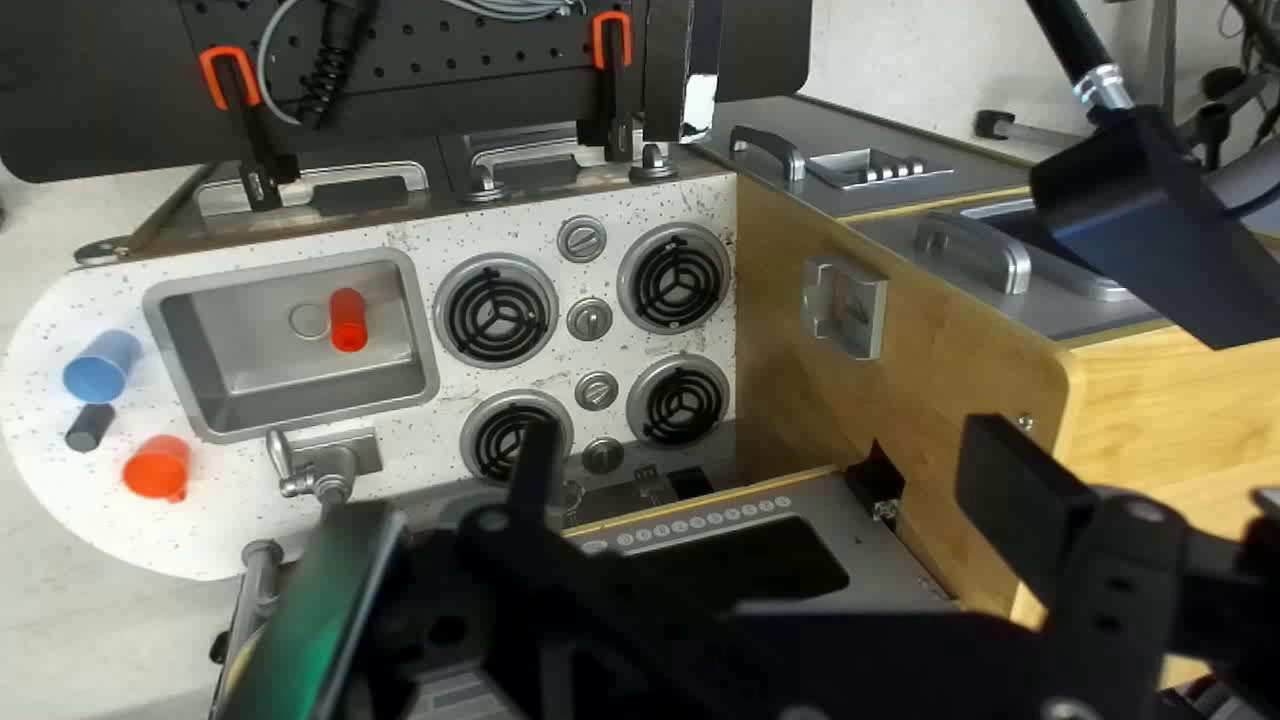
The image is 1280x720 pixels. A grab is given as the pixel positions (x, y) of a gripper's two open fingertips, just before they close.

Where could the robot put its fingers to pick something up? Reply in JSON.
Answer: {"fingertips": [[219, 155], [285, 148]]}

